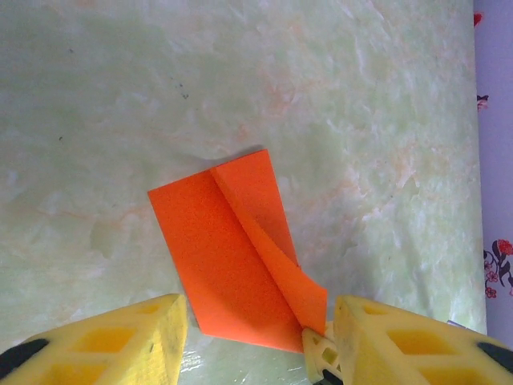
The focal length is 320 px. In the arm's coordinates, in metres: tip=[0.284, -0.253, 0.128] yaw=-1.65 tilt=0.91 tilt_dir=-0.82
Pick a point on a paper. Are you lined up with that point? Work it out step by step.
Paper: at (232, 249)
Spot straight below the gripper: (132, 259)
Gap right in the picture ≈ 0.070 m
Gap up in the picture ≈ 0.004 m
Picture right, in the arm's axes = (cos(yaw), sin(yaw)) = (cos(-1.65), sin(-1.65)) = (-0.079, -0.997)
Picture up, in the arm's axes = (-sin(yaw), cos(yaw)) = (0.997, -0.079)
Move = gap right × picture right + gap up × picture up = 0.070 × (-0.079, -0.997) + 0.004 × (0.997, -0.079) = (-0.002, -0.070) m
Goal = tip + move = (0.284, -0.253) + (-0.002, -0.070) = (0.282, -0.323) m
Distance to move = √((-0.002)² + (-0.070)²) = 0.070 m
Lined up (within 0.02 m)? 0.070 ≥ 0.02, so no
